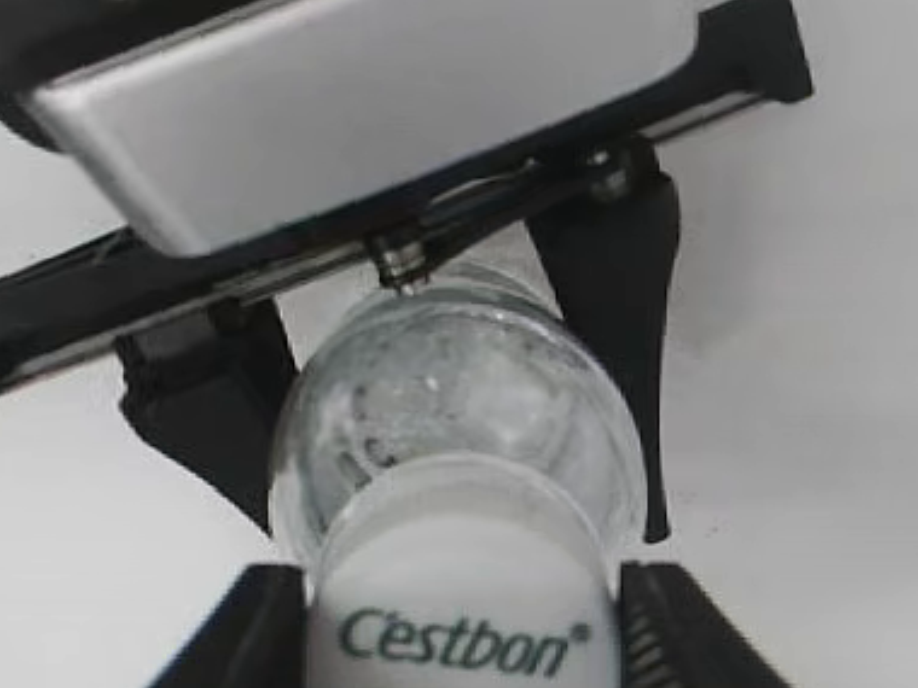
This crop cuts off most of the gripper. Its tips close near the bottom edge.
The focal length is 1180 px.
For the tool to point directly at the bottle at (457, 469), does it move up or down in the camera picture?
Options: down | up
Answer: up
